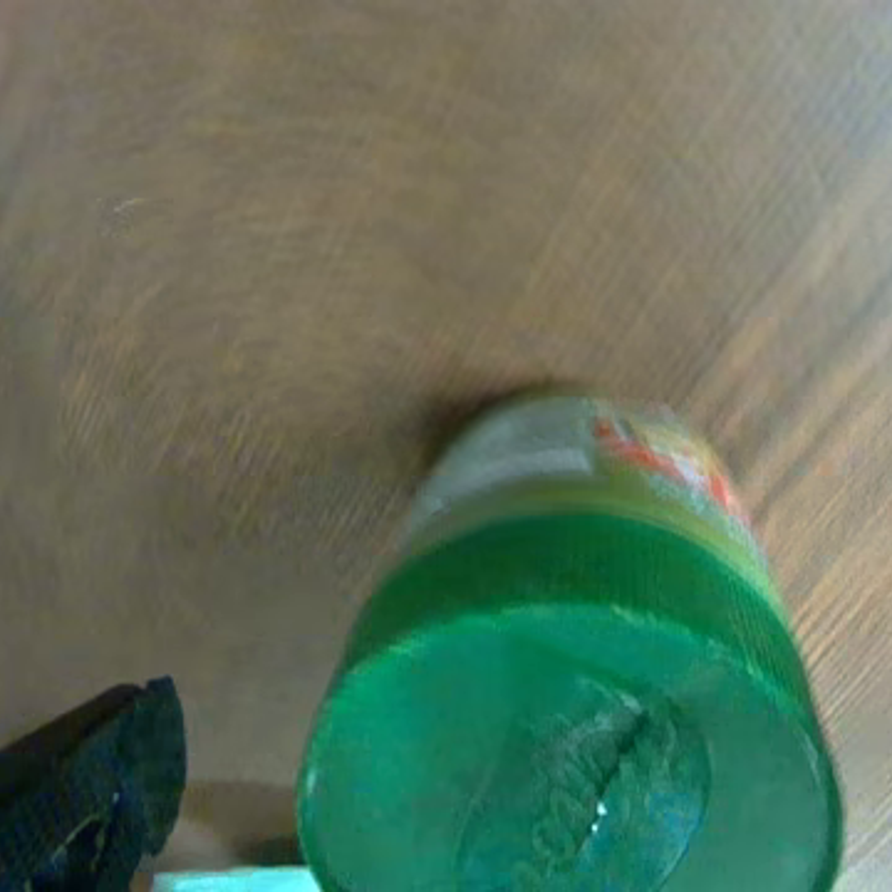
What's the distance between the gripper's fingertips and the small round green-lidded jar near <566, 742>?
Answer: 0.6 cm
